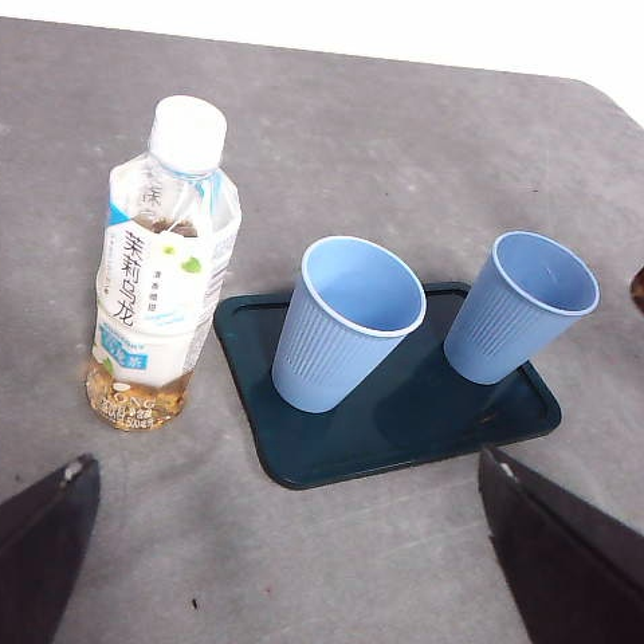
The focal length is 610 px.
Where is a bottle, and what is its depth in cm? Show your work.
Pixel: (175, 220)
Opposite edges: (102, 256), (224, 272)
Size in pixels = √((224 − 102)² + (272 − 256)²) = 123 px
Actual size ≈ 5.8 cm
Distance from the camera = focal length × actual size ÷ size in pixels = 610 × 5.8 ÷ 123 = 28.8 cm
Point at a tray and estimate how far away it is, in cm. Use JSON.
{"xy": [416, 412], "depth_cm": 46.1}
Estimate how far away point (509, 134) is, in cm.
83.0
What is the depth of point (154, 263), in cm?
27.6
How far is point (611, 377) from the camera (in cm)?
56.5
